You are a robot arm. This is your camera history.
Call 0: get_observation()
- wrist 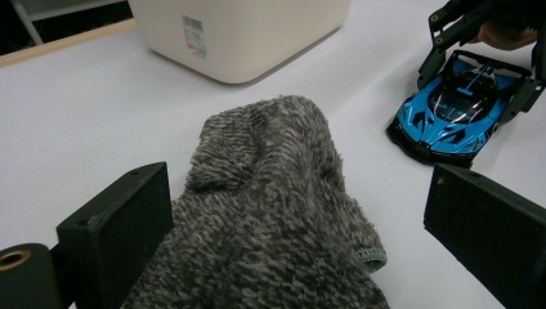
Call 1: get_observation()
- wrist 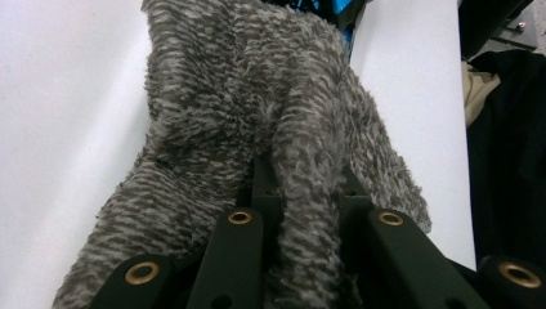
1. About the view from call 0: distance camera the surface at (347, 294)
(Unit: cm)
About 9.6 cm
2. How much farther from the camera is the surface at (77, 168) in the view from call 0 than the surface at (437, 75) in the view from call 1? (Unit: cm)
3.9 cm
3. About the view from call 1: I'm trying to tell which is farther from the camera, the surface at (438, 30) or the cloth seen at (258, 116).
The surface at (438, 30)
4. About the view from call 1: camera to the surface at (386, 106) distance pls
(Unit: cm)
About 15.7 cm
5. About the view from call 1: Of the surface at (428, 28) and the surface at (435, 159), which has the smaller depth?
The surface at (435, 159)
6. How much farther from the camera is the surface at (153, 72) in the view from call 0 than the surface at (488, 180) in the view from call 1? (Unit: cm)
8.6 cm
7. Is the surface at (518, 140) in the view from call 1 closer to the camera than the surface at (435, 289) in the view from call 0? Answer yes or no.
No
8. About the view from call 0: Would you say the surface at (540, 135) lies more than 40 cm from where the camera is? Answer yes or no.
No
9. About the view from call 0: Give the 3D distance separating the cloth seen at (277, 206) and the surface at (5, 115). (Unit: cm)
About 29.1 cm
